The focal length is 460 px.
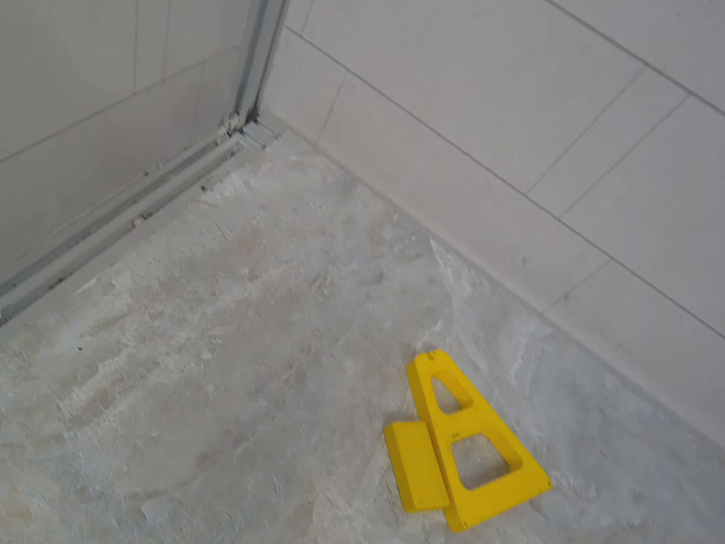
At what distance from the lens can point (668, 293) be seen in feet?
1.610

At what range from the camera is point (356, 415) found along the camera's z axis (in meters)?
0.345

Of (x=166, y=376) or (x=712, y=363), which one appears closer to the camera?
(x=166, y=376)

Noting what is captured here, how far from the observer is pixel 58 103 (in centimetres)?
30.5

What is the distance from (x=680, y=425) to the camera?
50.7 cm

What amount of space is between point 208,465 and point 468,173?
0.368 meters

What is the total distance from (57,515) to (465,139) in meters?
0.452

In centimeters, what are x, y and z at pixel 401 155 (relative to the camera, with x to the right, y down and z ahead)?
(3.4, -11.1, 52.2)

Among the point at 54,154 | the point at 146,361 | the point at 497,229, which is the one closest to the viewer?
the point at 146,361

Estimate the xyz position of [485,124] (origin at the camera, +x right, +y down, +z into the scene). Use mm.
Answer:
(106, -123, 479)

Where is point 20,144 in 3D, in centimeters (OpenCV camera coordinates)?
(-24.0, -8.7, 28.9)

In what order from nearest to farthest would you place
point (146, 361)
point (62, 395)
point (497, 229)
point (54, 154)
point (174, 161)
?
1. point (62, 395)
2. point (146, 361)
3. point (54, 154)
4. point (174, 161)
5. point (497, 229)

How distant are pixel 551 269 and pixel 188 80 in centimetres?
40.1

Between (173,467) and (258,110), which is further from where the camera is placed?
(258,110)

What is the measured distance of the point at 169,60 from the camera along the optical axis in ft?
1.306

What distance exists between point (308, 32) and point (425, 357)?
1.073ft

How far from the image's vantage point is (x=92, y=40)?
1.009 ft

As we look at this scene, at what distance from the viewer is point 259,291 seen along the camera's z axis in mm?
374

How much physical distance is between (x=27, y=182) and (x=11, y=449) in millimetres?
193

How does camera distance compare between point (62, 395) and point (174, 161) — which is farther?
point (174, 161)

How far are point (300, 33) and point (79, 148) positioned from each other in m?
0.255

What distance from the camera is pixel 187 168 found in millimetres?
471

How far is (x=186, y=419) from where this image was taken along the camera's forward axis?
281mm
